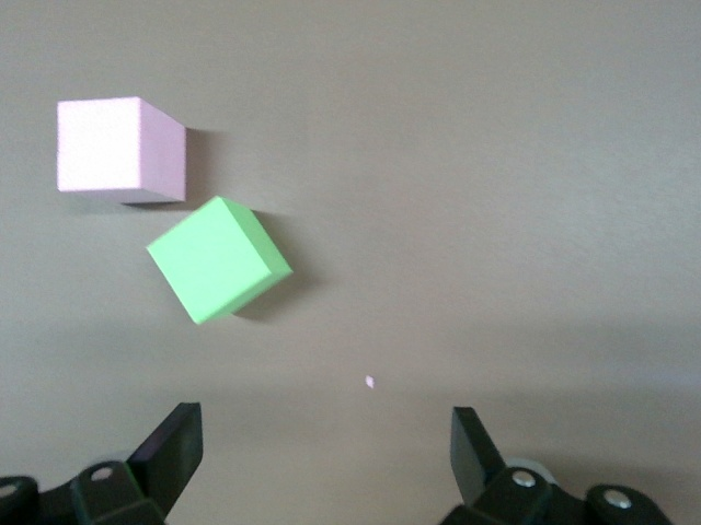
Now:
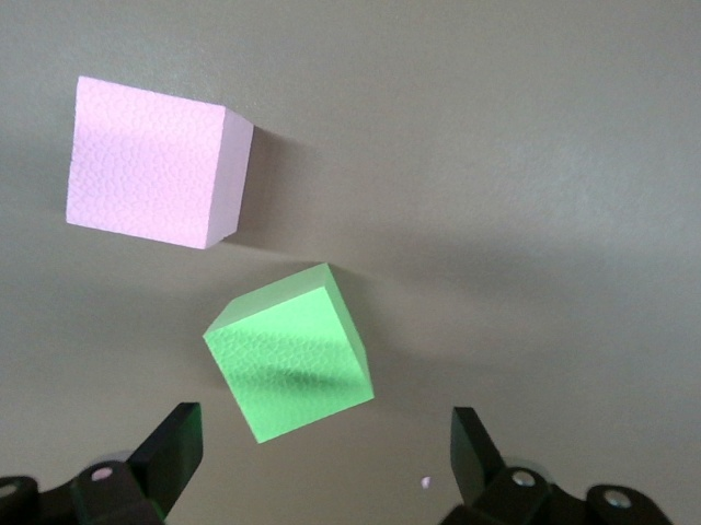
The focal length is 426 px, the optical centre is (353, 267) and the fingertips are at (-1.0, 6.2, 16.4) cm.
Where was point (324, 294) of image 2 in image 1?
[222, 204]
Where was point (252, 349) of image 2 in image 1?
[180, 251]
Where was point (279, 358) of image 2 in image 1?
[199, 255]
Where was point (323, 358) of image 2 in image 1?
[229, 248]
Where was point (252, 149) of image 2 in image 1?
[187, 142]
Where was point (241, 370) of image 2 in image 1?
[174, 266]
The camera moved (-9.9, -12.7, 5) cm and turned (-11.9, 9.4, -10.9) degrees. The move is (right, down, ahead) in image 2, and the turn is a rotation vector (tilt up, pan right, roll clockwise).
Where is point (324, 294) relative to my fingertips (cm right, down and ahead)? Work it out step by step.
Same point in image 1: (222, 204)
Lens distortion: small
With the camera's turn undone = (222, 204) rotated by (11.9, -9.4, 10.9) degrees = (155, 67)
Parallax in y = 67 − 294 = -227 px
Pixels from centre = 67 − 267 = -200 px
Depth = (focal length × move down − pixels from centre × move ahead) ÷ parallax = (426 × (-12.7) − (-200) × 5) ÷ (-227) = (-5410.2 − (-1000)) ÷ (-227) = -4410.2 ÷ (-227) = 19.4 cm
Right of the camera = (x − centre x) × depth ÷ focal length = (324 − 353) × 19.4 ÷ 426 = -1.3 cm
Down from the camera = (y − centre y) × depth ÷ focal length = (294 − 267) × 19.4 ÷ 426 = 1.2 cm
From the fingertips = (right, down, depth) − fingertips = (-1.3, 1.2, 19.4) − (-1.0, 6.2, 16.4) = (-0.3, -5.0, 3.0) cm
Between the fingers? no
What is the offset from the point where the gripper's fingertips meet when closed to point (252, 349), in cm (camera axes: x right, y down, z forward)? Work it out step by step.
Same point in image 1: (180, 251)
Lens distortion: small
With the camera's turn undone = (180, 251) rotated by (11.9, -9.4, 10.9) degrees = (99, 111)
Parallax in y = 111 − 349 = -238 px
Pixels from centre = 111 − 267 = -156 px
Depth = (focal length × move down − pixels from centre × move ahead) ÷ parallax = (426 × (-12.7) − (-156) × 5) ÷ (-238) = (-5410.2 − (-780)) ÷ (-238) = -4630.2 ÷ (-238) = 19.5 cm
Right of the camera = (x − centre x) × depth ÷ focal length = (252 − 353) × 19.5 ÷ 426 = -4.6 cm
Down from the camera = (y − centre y) × depth ÷ focal length = (349 − 267) × 19.5 ÷ 426 = 3.8 cm
From the fingertips = (right, down, depth) − fingertips = (-4.6, 3.8, 19.5) − (-1.0, 6.2, 16.4) = (-3.6, -2.4, 3.1) cm
Between the fingers? no
